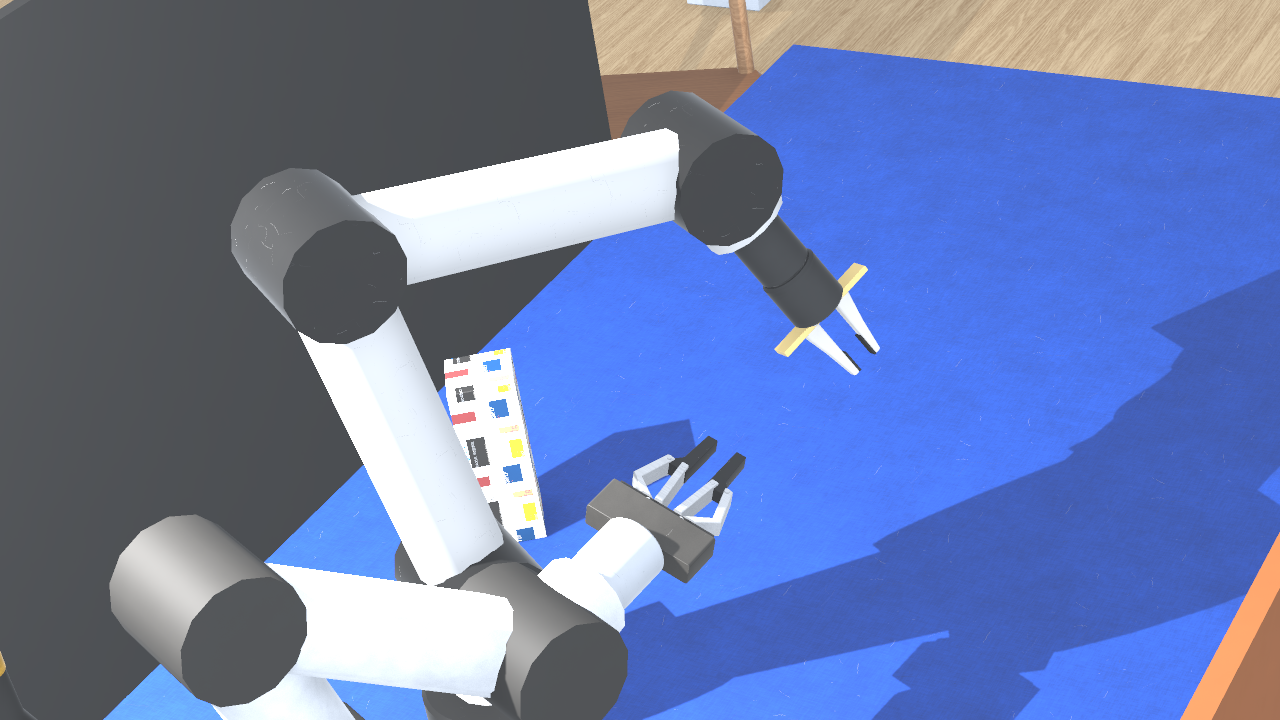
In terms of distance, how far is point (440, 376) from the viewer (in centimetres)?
326.8

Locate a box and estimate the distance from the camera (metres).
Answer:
[496,438], 2.343 metres

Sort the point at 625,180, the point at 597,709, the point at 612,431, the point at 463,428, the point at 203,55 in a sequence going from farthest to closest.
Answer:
1. the point at 203,55
2. the point at 612,431
3. the point at 463,428
4. the point at 625,180
5. the point at 597,709

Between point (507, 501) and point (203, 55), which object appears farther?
point (203, 55)

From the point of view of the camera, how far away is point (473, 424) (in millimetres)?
2331

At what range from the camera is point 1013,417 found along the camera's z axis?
246.8 cm

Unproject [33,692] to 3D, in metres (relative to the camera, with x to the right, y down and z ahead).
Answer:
(-0.675, 0.370, 2.671)

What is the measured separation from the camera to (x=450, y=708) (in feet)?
7.075

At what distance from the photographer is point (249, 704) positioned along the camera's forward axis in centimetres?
180.0

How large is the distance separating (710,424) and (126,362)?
682mm

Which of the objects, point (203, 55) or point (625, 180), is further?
point (203, 55)

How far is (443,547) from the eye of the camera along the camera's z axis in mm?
2048

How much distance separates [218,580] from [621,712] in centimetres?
55.3

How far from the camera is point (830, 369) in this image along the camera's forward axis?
2593 mm

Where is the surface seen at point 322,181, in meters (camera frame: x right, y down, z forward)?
(-0.254, -0.143, 1.918)

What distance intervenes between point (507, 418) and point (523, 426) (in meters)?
0.018

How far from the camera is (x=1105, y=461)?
2382 millimetres

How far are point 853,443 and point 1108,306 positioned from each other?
0.356m
